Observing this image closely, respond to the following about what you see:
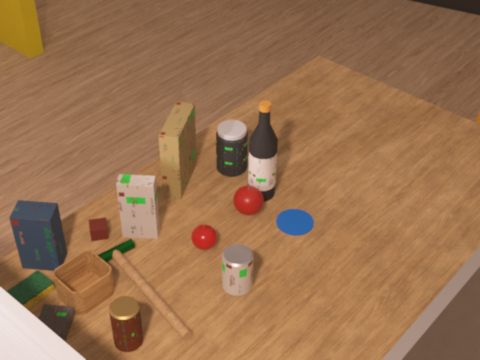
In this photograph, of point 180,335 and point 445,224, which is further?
point 445,224

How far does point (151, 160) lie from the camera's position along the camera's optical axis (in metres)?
3.19

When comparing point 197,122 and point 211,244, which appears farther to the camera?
point 197,122

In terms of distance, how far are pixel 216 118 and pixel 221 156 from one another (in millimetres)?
1431

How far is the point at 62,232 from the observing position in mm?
1781

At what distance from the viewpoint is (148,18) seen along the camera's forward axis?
4209mm

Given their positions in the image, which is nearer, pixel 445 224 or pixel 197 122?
pixel 445 224

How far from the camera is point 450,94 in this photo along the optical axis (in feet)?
11.93

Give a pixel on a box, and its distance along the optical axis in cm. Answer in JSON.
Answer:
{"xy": [178, 150], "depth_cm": 188.8}

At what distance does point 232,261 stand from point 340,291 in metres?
0.29

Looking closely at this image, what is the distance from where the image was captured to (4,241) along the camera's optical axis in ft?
9.17

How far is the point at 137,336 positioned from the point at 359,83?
4.213 ft

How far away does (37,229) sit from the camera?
5.577ft

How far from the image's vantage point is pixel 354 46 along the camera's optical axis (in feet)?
13.11

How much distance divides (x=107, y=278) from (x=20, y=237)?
0.24m

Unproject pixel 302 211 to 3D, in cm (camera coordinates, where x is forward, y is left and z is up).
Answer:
(196.6, -17.1, -8.5)

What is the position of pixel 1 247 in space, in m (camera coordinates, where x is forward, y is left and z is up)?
(2.770, 0.916, -0.258)

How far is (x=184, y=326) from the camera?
1633 mm
